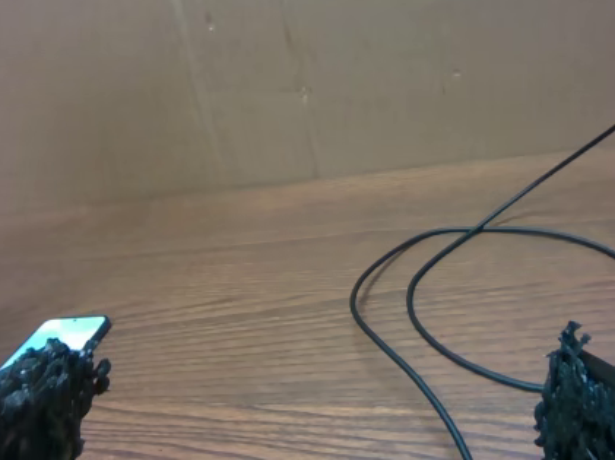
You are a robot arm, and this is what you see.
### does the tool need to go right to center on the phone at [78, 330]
no

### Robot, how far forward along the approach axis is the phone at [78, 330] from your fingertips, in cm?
27.0

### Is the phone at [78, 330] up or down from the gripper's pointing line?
down

